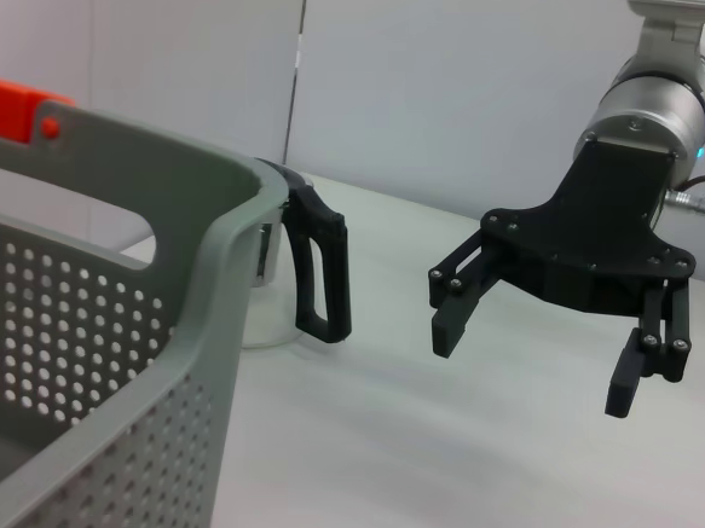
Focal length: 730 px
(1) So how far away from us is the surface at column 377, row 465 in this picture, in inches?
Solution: approx. 16.9 in
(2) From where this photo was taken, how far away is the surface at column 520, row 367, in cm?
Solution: approx. 56.2 cm
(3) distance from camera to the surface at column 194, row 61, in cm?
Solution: approx. 65.7 cm
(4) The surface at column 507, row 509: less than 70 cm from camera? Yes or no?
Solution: yes
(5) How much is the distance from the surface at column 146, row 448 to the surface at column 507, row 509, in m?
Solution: approx. 0.256 m
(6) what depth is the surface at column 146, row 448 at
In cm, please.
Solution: approx. 22.5 cm
